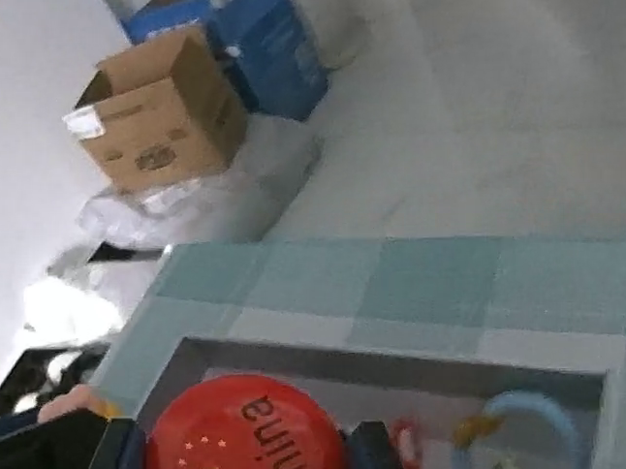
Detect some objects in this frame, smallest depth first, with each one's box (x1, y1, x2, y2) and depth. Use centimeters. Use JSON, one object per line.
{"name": "brown cardboard box", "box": [65, 26, 246, 192], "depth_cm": 100.4}
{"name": "white plastic bag", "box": [23, 245, 159, 347], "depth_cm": 104.2}
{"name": "white plastic bag", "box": [78, 114, 320, 251], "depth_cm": 112.1}

